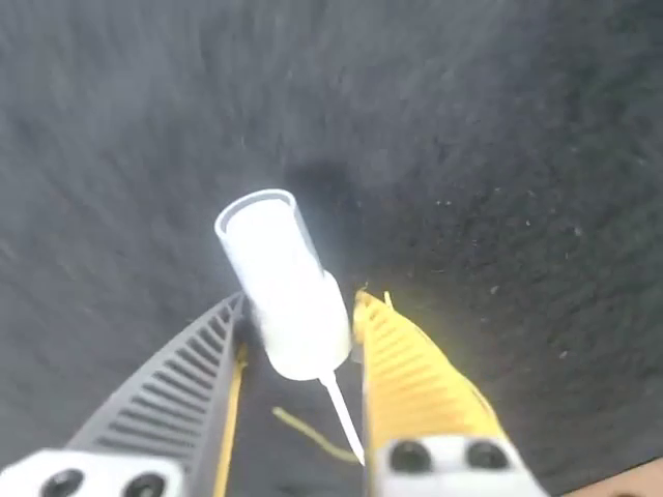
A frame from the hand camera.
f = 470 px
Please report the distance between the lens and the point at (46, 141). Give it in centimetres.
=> About 11.0 cm.
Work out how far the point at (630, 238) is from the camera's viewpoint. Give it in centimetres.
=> That's 12.4 cm.
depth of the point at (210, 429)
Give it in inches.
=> Roughly 3.4 in from the viewpoint.
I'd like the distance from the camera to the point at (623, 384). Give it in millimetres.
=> It's about 158 mm away.
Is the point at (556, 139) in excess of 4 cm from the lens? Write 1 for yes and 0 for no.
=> 1
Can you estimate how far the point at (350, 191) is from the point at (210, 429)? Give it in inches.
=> Roughly 2.4 in.
